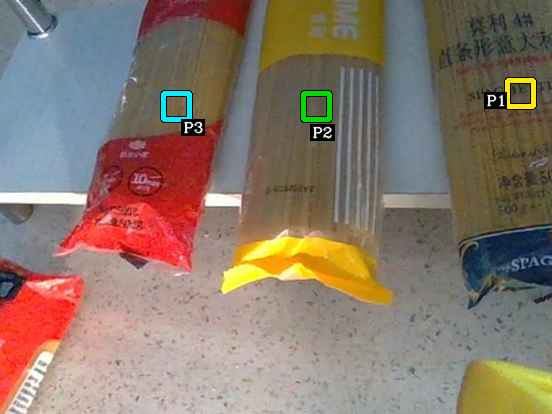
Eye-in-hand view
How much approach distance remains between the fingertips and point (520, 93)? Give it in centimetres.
Approximately 20.5 cm.
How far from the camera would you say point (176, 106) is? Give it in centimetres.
About 34.1 cm from the camera.
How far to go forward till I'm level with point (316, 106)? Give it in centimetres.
Point (316, 106): 23.2 cm.
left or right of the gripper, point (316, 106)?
Right for point (316, 106).
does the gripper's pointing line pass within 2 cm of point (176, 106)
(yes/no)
No.
